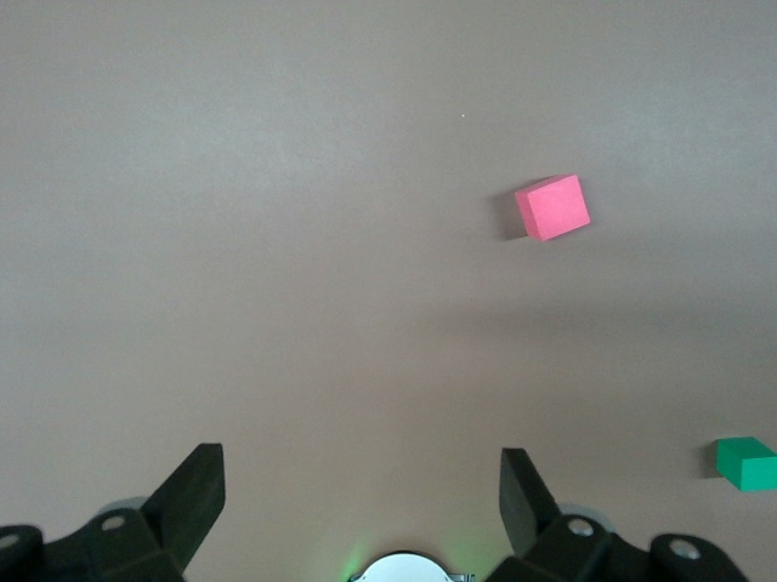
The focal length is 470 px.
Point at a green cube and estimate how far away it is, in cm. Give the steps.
Pixel: (746, 460)
Edges: (746, 438), (746, 490)
Apparent size = 490 - 438 = 52 px
Physical size: about 7.0 cm
Distance from the camera = focal length * physical size / apparent size = 470 * 7.0 / 52 = 63.3 cm
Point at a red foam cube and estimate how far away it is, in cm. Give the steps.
Pixel: (551, 205)
Edges: (522, 217), (583, 197)
Apparent size = sqrt((583 - 522)^2 + (217 - 197)^2) = 64 px
Physical size: about 7.1 cm
Distance from the camera = focal length * physical size / apparent size = 470 * 7.1 / 64 = 52.1 cm
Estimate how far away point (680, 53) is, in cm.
55.2
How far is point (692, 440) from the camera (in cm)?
66.5
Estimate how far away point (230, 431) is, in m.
0.678
